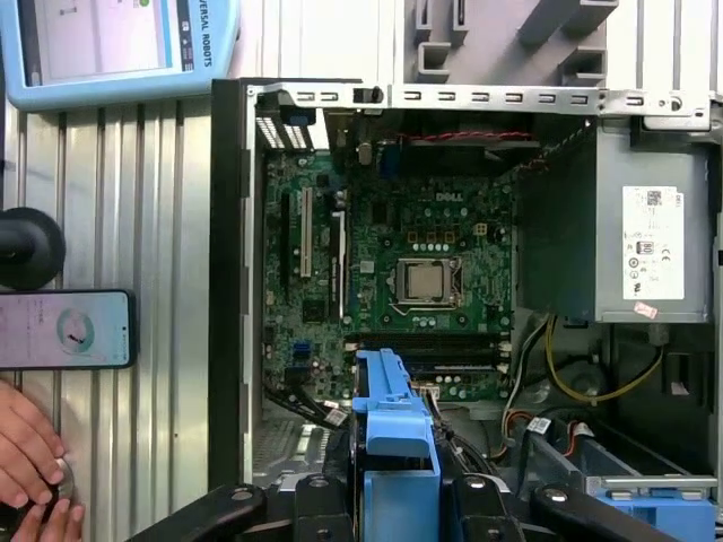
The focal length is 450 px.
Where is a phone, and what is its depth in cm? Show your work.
Location: (51, 328)
Opposite edges: (67, 290), (68, 368)
Size in the image = √((68 − 67)² + (368 − 290)²) = 78 px
Real size ≈ 7.8 cm
Depth = focal length × real size / size in the image = 450 × 7.8 / 78 = 45.0 cm
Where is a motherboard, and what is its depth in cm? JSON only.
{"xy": [382, 262], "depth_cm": 44.2}
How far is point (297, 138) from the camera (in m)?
0.40
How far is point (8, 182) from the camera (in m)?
0.45
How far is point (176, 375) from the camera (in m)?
0.45
